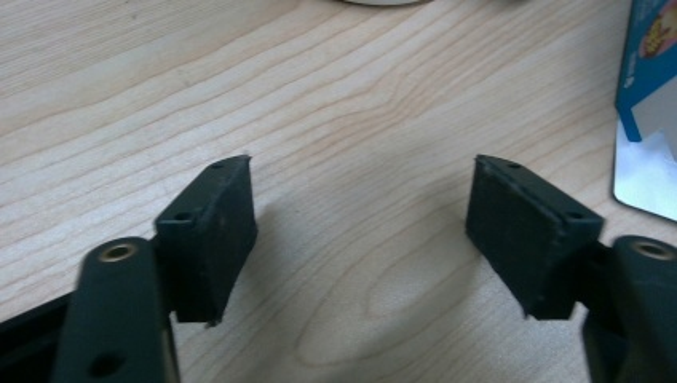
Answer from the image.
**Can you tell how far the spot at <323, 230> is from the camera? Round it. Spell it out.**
eleven centimetres

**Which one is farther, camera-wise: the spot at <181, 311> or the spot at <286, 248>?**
the spot at <286, 248>

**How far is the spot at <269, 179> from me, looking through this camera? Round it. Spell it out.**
eleven centimetres

